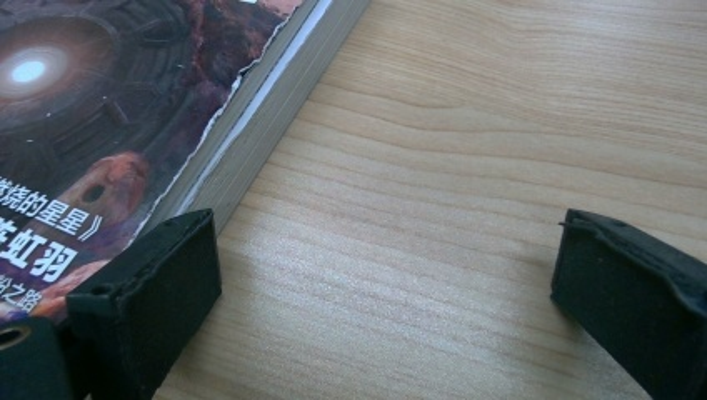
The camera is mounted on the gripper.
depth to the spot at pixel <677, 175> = 11 centimetres.
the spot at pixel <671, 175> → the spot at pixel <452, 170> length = 7 centimetres.
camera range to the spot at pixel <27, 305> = 7 centimetres.
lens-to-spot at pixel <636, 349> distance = 6 centimetres.
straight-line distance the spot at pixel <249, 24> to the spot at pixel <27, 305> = 9 centimetres.
